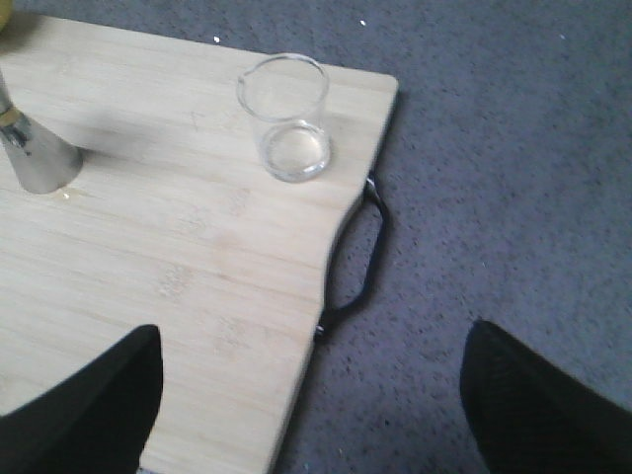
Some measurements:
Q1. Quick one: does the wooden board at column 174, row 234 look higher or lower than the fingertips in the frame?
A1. Higher.

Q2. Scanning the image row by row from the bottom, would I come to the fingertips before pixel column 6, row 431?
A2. No.

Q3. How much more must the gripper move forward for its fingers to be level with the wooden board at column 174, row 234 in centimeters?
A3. 16.6 cm.

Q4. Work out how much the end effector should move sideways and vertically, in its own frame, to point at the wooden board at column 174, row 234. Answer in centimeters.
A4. Left by 8.3 cm and down by 3.3 cm.

